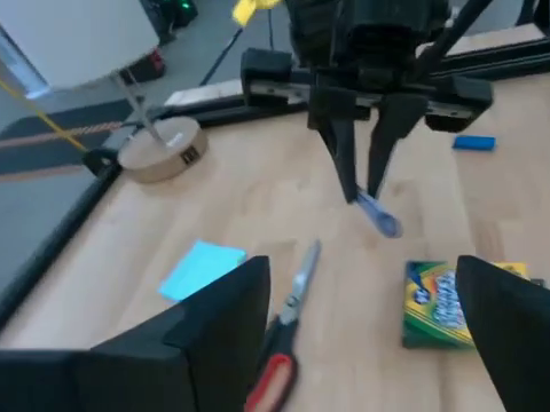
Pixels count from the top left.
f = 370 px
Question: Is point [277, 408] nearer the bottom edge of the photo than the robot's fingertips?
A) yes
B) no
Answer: A) yes

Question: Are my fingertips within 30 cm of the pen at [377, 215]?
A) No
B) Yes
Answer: B) Yes

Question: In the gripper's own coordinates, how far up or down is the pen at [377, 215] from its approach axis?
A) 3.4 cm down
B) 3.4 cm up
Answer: A) 3.4 cm down

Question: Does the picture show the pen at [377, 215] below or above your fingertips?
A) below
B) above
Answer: B) above

